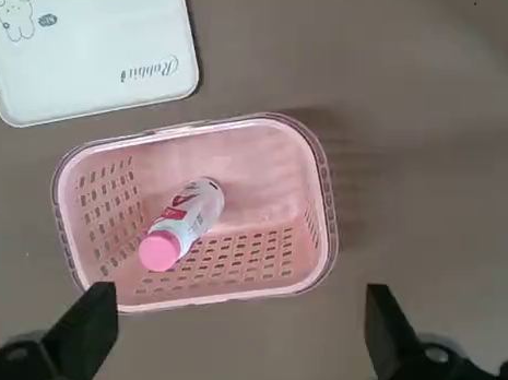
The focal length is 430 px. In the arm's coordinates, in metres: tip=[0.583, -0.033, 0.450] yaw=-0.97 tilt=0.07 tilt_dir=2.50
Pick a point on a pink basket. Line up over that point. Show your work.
Pink basket: pixel (270, 245)
Spot straight below the gripper: (287, 140)
Offset right in the picture ~ -0.021 m
Offset up in the picture ~ -0.132 m
Picture right, in the arm's axes = (cos(yaw), sin(yaw)) = (cos(-0.97), sin(-0.97)) = (0.565, -0.825)
Picture up, in the arm's axes = (-sin(yaw), cos(yaw)) = (0.825, 0.565)
Move = offset right * picture right + offset up * picture up = -0.021 * (0.565, -0.825) + (-0.132) * (0.825, 0.565) = (-0.121, -0.057) m
Target = tip + move = (0.583, -0.033) + (-0.121, -0.057) = (0.462, -0.090) m
Distance to move = sqrt((-0.121)**2 + (-0.057)**2) = 0.134 m
Lined up already (within 0.02 m)? 0.134 >= 0.02, so no
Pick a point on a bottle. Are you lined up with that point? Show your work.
Bottle: pixel (195, 209)
Spot straight below the gripper: (287, 140)
Offset right in the picture ~ -0.104 m
Offset up in the picture ~ -0.066 m
Picture right, in the arm's axes = (cos(yaw), sin(yaw)) = (cos(-0.97), sin(-0.97)) = (0.565, -0.825)
Picture up, in the arm's axes = (-sin(yaw), cos(yaw)) = (0.825, 0.565)
Move = offset right * picture right + offset up * picture up = -0.104 * (0.565, -0.825) + (-0.066) * (0.825, 0.565) = (-0.113, 0.049) m
Target = tip + move = (0.583, -0.033) + (-0.113, 0.049) = (0.470, 0.016) m
Distance to move = sqrt((-0.113)**2 + 0.049**2) = 0.123 m
Lined up (within 0.02 m)? 0.123 >= 0.02, so no
